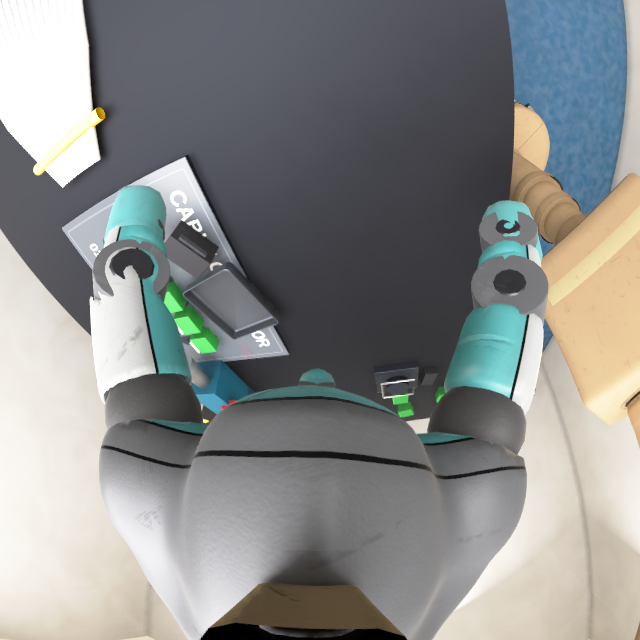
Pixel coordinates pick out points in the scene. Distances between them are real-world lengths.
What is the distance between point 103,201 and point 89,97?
20.9cm

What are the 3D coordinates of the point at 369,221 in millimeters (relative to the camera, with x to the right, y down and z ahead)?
(87, -173, 492)

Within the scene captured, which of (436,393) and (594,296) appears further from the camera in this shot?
(436,393)

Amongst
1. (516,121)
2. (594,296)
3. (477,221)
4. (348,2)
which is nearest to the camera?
(348,2)

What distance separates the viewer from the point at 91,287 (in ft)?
2.021

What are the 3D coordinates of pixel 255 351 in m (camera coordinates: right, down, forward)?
(-0.174, 0.085, 0.776)

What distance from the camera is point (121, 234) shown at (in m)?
0.071

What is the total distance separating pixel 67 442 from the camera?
4.573ft

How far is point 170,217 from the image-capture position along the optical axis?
18.39 inches

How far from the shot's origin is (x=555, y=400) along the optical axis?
1.870 metres

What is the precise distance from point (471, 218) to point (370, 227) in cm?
19.3

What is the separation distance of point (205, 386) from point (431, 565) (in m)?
0.818

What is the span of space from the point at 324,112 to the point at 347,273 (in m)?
0.315

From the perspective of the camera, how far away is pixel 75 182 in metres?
0.396

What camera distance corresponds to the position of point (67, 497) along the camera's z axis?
1227 mm

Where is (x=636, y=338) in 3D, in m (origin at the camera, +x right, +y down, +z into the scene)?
(0.434, 0.025, 0.233)

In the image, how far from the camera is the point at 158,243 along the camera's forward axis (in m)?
0.080

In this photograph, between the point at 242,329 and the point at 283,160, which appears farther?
the point at 242,329

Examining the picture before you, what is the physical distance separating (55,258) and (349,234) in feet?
2.441

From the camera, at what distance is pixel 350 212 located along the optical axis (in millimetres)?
480

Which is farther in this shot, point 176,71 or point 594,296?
point 594,296

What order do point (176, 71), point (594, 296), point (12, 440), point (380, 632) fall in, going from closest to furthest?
point (380, 632)
point (176, 71)
point (594, 296)
point (12, 440)

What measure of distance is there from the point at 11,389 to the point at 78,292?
4.568ft
